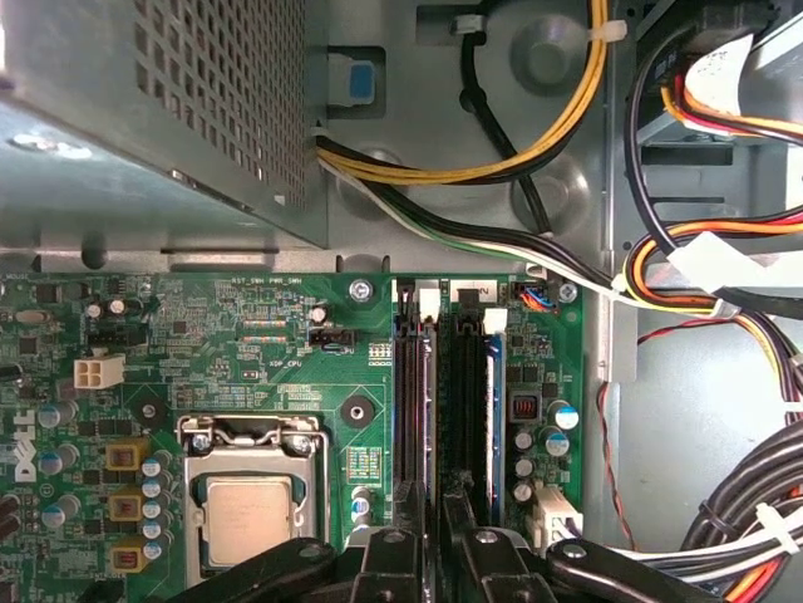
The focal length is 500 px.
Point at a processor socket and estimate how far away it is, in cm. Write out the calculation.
Location: (257, 515)
Opposite edges: (205, 521), (292, 521)
Apparent span = 292 - 205 = 87 px
Actual span ≈ 3.1 cm
Depth = focal length * actual span / apparent span = 500 * 3.1 / 87 = 17.8 cm
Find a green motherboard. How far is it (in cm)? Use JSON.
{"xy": [250, 338], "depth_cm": 17.7}
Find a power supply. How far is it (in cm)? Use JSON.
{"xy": [151, 101], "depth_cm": 5.6}
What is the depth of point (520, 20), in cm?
18.1
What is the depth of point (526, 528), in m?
0.168
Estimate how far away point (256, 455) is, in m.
0.174
